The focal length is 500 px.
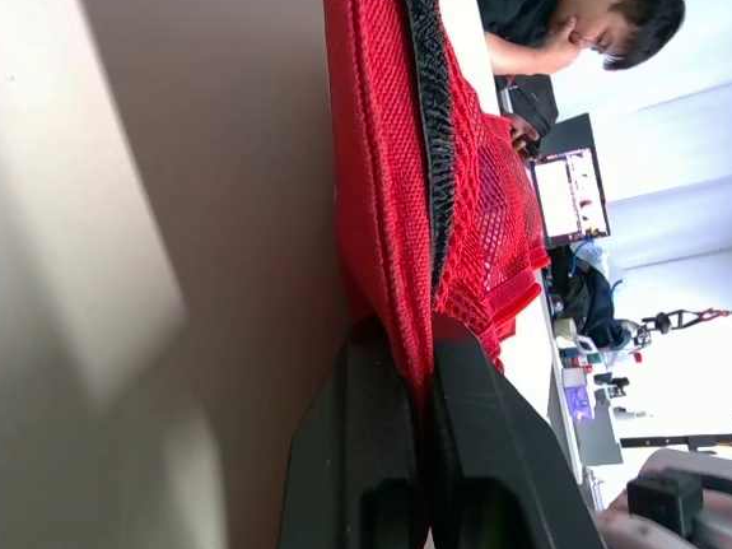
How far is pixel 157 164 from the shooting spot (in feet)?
0.293

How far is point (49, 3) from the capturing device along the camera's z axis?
0.258ft

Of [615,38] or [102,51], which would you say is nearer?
[102,51]

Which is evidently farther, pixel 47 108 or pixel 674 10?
pixel 674 10

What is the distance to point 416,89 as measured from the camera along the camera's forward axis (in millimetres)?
78

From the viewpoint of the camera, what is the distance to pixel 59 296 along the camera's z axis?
0.069m

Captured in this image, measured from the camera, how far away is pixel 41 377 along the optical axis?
65mm

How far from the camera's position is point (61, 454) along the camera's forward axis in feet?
0.214

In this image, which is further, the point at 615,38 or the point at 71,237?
the point at 615,38

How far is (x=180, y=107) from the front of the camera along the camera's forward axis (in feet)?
0.319

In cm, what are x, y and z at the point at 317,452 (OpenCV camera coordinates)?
(-0.6, 2.2, 6.0)

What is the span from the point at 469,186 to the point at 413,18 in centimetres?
6.2

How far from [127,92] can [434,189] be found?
0.058 meters

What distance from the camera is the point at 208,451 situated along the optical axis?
3.18 inches

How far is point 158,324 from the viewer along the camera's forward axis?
8.0 centimetres

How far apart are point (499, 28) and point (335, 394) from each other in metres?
1.073

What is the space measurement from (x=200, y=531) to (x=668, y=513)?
0.132 meters

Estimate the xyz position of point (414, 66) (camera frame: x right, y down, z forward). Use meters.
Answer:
(0.008, -0.032, 0.078)

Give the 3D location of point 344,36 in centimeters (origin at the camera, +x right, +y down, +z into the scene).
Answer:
(-0.3, -3.4, 7.1)
